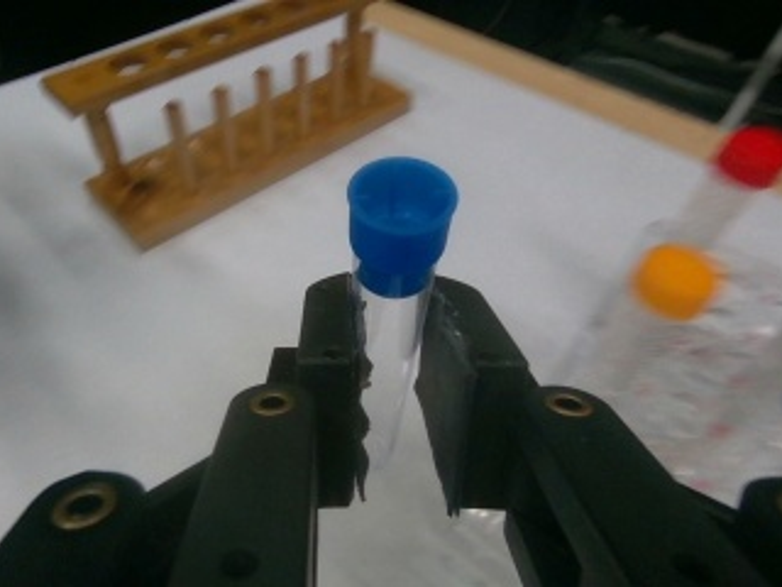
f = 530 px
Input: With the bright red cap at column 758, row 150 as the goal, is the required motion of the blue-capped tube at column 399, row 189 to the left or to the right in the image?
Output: Right.
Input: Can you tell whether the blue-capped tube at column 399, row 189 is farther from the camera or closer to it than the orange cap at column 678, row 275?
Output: Closer.
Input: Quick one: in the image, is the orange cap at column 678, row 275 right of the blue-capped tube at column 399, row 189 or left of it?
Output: Right.
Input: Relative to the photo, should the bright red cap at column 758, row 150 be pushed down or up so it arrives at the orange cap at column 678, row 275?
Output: Down.
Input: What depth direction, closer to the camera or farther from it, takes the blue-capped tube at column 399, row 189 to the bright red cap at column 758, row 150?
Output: Farther.
